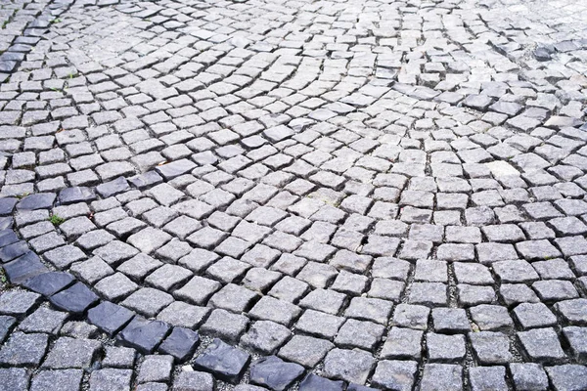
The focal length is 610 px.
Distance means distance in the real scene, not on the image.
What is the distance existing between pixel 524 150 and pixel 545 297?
1.77 metres

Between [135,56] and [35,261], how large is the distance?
3.41m

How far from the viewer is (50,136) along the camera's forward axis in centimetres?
539

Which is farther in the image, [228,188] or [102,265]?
[228,188]

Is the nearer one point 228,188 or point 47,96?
point 228,188

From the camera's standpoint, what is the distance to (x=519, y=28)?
7.09m

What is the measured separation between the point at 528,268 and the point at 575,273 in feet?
0.92

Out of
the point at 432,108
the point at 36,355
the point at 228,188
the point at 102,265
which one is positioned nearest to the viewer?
the point at 36,355

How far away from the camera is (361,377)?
3184 mm

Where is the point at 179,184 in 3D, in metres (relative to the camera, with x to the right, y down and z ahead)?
(-0.89, -0.09, 4.76)

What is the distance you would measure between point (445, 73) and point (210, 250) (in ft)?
11.3

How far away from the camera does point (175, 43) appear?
278 inches

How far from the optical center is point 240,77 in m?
6.34

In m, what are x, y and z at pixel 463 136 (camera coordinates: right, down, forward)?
(1.47, -0.51, 5.28)

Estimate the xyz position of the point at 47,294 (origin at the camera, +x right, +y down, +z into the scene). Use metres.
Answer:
(-1.49, 0.60, 3.71)

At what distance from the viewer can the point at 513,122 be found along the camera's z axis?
212 inches

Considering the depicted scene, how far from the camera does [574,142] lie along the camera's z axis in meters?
5.07

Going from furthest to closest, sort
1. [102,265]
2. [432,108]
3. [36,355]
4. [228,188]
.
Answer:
1. [432,108]
2. [228,188]
3. [102,265]
4. [36,355]

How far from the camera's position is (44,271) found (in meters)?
3.91

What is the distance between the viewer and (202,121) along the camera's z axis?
560cm

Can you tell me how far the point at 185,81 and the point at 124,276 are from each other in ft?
9.63

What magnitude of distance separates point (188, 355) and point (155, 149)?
7.68 ft

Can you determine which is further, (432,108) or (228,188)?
(432,108)
